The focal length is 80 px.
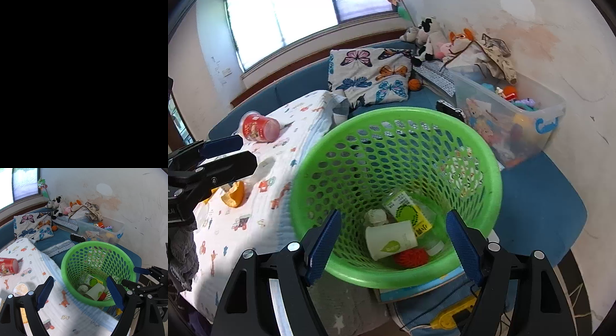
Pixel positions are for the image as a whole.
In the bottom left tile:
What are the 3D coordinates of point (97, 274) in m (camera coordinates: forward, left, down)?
(0.474, -0.087, 0.139)

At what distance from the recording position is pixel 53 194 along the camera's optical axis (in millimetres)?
1132

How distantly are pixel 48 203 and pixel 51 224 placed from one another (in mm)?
386

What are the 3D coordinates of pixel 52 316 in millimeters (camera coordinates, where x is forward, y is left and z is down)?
(136, 75, 159)

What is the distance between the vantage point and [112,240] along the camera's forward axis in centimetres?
64.3

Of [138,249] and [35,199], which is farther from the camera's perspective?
[35,199]

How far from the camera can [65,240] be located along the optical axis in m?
0.898

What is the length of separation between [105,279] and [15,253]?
534 millimetres

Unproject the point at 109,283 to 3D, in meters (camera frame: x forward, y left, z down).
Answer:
(0.101, -0.036, 0.043)

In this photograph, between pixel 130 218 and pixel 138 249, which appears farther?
pixel 138 249

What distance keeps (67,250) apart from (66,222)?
1.427 ft

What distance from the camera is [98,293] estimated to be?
320 millimetres

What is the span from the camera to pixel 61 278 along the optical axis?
0.730ft

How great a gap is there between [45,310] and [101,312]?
5.61 inches

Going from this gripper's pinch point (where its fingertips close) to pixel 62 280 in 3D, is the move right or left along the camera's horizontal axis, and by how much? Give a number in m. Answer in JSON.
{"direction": "left", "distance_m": 0.056}

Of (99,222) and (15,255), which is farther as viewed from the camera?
(99,222)

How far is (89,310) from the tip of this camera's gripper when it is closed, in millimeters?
108

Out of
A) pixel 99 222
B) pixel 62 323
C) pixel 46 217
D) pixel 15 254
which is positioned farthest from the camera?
pixel 46 217

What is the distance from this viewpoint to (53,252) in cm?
75.5

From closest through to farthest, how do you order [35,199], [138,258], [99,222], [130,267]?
[130,267], [138,258], [99,222], [35,199]

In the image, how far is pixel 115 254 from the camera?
345mm

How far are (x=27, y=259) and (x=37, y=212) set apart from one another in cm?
107.5

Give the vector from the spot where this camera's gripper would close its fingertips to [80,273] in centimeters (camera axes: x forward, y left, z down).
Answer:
(30.9, 1.0, 7.7)

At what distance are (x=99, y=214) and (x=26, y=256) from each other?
0.811 metres

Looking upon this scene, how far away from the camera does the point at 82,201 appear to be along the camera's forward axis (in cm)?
90.5

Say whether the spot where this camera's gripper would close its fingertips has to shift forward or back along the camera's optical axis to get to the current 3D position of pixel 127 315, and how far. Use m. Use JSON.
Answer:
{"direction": "back", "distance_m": 0.087}

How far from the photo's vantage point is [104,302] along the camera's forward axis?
171 mm
